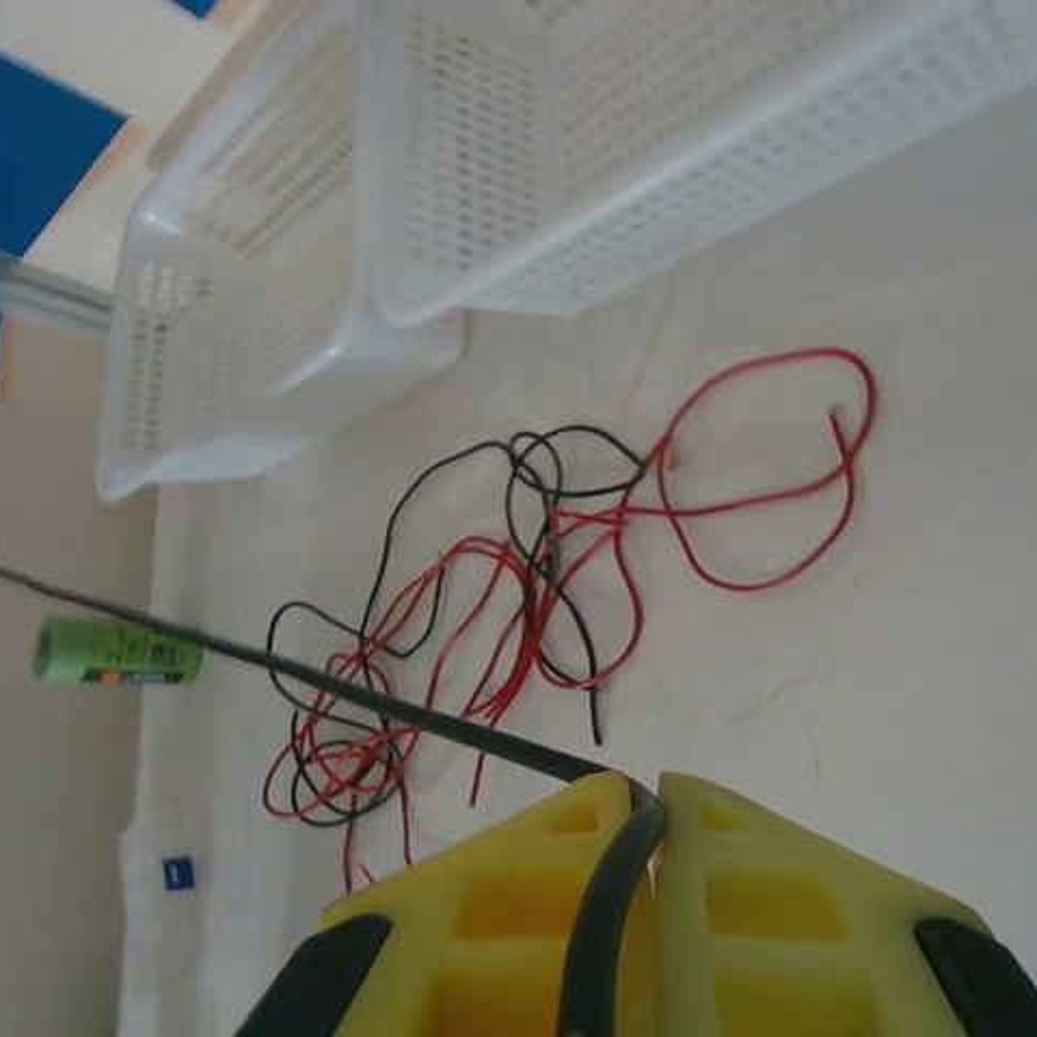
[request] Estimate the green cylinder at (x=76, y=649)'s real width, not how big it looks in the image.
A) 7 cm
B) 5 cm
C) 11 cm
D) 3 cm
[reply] B
